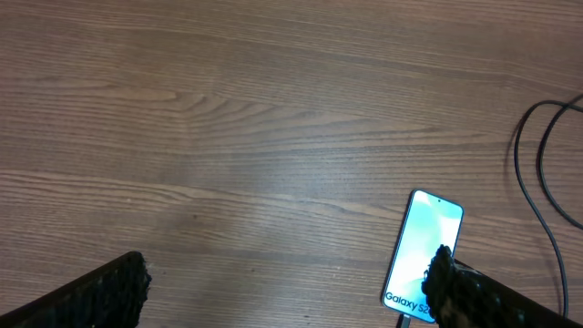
From the end effector fingertips to the phone at [432, 223] it is 14.1in.
